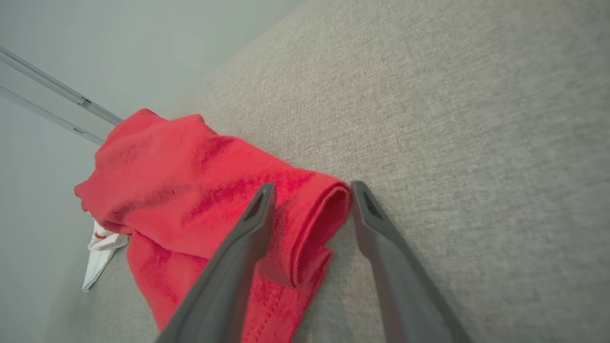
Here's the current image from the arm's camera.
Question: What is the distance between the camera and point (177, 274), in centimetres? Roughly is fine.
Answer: 16cm

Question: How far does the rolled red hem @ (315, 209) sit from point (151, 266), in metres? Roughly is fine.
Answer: 0.15m

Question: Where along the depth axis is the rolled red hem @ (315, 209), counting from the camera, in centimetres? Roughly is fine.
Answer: 10cm

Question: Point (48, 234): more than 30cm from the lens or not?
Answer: yep

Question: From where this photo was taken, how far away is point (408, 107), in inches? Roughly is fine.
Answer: 5in

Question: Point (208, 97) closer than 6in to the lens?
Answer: nope

